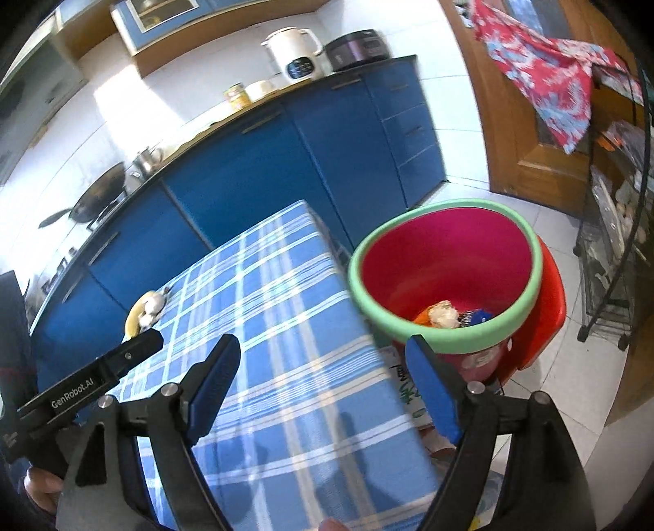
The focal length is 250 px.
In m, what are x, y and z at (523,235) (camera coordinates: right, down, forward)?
(0.250, -0.045, 0.242)

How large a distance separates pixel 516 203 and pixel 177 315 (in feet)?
4.651

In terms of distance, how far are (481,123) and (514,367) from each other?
1100 mm

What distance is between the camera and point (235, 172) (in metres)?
0.716

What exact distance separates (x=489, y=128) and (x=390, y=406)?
1.241m

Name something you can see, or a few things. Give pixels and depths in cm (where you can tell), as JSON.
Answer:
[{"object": "banana", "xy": [133, 317], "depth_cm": 45.1}, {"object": "black wire rack", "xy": [613, 262]}, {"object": "crumpled wad", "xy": [444, 315], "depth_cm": 41.0}]

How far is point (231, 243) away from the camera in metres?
0.530

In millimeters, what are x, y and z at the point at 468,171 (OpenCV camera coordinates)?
(795, -551, 1155)

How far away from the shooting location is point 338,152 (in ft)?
2.915

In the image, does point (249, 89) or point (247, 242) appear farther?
point (249, 89)

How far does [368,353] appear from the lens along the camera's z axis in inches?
8.32

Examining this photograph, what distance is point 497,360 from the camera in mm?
300

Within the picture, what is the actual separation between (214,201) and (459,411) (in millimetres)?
805

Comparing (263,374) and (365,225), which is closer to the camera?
(263,374)

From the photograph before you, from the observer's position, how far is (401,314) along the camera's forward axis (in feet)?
1.467

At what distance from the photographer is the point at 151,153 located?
83.0cm

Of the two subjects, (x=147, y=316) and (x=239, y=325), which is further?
(x=147, y=316)

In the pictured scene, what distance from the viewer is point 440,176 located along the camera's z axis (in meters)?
1.275
